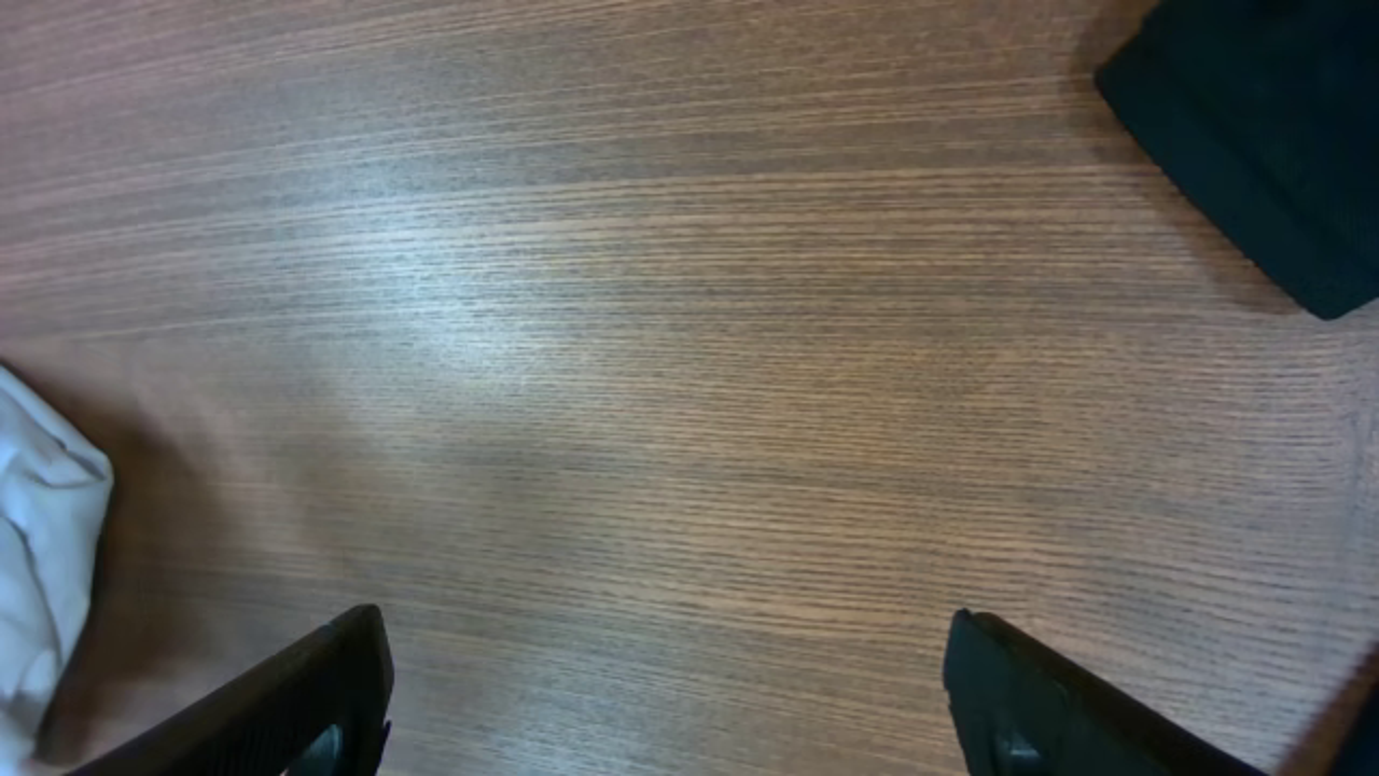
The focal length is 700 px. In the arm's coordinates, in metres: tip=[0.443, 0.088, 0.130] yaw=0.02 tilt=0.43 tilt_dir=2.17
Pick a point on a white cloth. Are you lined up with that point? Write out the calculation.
White cloth: pixel (54, 470)
Spot straight below the gripper: (788, 462)
Offset right in the image ≈ -0.321 m
Offset up in the image ≈ -0.020 m
Image right, in the arm's axes = (cos(yaw), sin(yaw)) = (cos(0.02), sin(0.02)) = (1.000, 0.020)
Image up, in the arm's axes = (-sin(yaw), cos(yaw)) = (-0.020, 1.000)
Move = offset right · image right + offset up · image up = -0.321 · (1.000, 0.020) + (-0.020) · (-0.020, 1.000) = (-0.321, -0.026) m
New position = tip + move = (0.443, 0.088) + (-0.321, -0.026) = (0.122, 0.062) m
Length of the move = √((-0.321)² + (-0.026)²) = 0.322 m
Lined up (within 0.02 m)? 0.322 ≥ 0.02, so no
